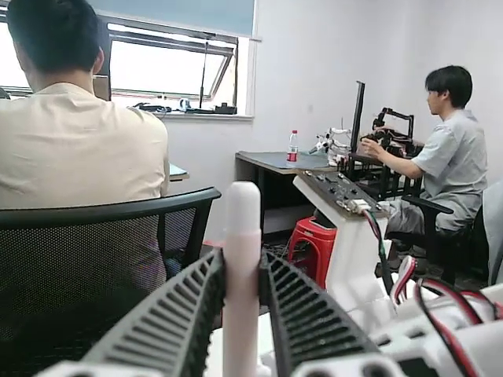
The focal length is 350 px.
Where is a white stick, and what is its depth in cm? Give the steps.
Pixel: (244, 235)
Edge pixels: (226, 279), (257, 279)
Size in pixels = 257 − 226 = 31 px
Physical size ≈ 1.1 cm
Distance = focal length × physical size / size in pixels = 350 × 1.1 / 31 = 12.4 cm
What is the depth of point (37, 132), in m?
0.64
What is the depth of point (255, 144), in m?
2.50
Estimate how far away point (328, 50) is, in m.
2.62
